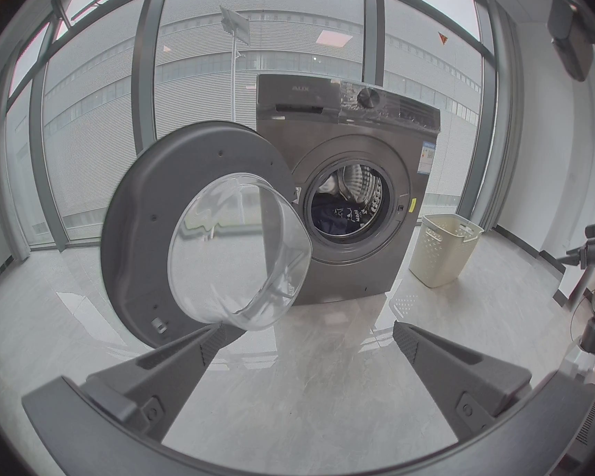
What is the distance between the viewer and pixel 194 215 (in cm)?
22.6

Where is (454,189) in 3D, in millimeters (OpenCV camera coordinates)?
(1720, -528, 1514)

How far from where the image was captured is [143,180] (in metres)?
0.155

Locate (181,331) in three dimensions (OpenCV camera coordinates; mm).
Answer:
(-188, 151, 242)

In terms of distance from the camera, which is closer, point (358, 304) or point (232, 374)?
point (232, 374)

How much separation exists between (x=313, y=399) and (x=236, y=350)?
1.057 ft

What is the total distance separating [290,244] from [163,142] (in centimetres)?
29.4

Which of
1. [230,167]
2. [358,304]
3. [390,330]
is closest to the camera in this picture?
[230,167]

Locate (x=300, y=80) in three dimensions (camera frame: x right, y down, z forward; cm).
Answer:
(0.4, -38.9, 35.2)

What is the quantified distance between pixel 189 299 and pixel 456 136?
2198mm

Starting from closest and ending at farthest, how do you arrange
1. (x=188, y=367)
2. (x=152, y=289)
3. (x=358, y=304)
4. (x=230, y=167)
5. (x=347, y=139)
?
1. (x=188, y=367)
2. (x=152, y=289)
3. (x=230, y=167)
4. (x=347, y=139)
5. (x=358, y=304)

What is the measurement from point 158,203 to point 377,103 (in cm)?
54.6

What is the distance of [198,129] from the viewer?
19.9 cm

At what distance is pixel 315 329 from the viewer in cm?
67.8

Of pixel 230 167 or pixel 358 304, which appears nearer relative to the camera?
pixel 230 167

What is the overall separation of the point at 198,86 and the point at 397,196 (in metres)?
1.289

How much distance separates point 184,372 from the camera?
58mm

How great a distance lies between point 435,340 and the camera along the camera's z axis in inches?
2.45

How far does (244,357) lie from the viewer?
56.8 cm

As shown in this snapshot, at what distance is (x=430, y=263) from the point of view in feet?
2.684

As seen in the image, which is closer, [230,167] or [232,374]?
[230,167]

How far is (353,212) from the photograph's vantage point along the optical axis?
2.504 feet

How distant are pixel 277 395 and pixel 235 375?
15.9cm
